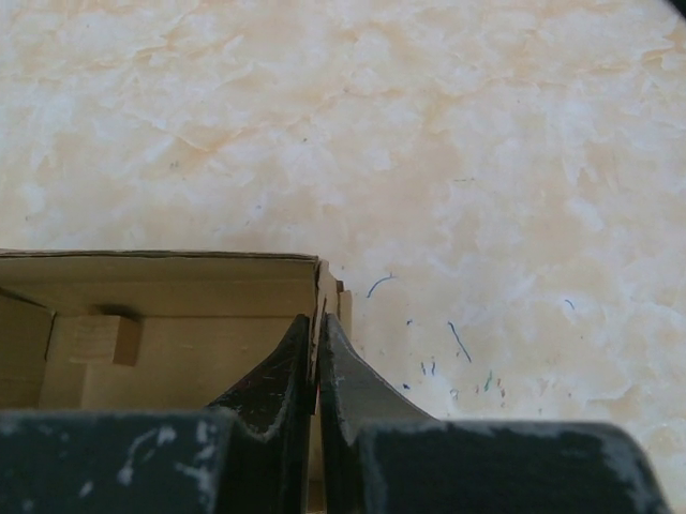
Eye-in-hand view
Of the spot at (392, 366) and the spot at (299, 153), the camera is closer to the spot at (392, 366).
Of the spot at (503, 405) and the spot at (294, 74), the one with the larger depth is the spot at (294, 74).
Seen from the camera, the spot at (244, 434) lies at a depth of 4.0 cm.
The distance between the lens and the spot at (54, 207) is 29.4 cm.
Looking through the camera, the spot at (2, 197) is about 29.8 cm away.
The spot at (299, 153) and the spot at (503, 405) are 19.1 cm apart.
